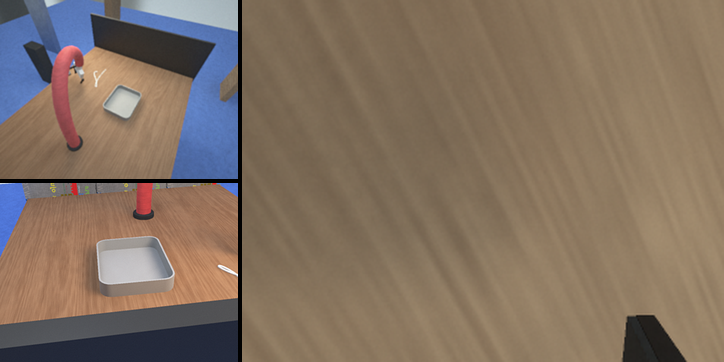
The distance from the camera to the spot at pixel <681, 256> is 19.6 cm.
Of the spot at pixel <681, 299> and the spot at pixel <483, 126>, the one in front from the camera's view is the spot at pixel <483, 126>.
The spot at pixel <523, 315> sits 17.9 cm from the camera.
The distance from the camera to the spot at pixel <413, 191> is 15.7 cm.
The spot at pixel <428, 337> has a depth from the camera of 16.9 cm.
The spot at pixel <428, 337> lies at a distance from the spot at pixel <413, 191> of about 3.9 cm.
